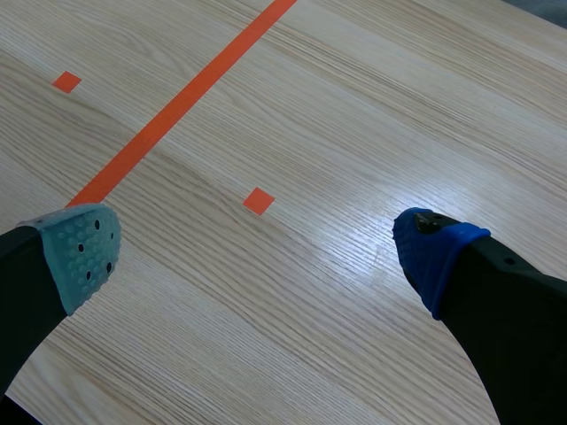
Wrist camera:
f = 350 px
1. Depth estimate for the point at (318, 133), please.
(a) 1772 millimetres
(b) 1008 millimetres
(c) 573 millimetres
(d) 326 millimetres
d
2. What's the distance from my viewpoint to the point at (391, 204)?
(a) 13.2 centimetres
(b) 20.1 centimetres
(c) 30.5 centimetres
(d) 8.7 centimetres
c
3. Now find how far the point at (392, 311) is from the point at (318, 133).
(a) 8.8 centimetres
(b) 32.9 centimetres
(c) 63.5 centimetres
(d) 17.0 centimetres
d
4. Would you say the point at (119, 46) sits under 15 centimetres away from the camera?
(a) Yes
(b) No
b
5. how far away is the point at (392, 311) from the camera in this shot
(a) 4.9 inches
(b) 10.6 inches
b
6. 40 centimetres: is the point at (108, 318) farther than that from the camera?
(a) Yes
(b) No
b
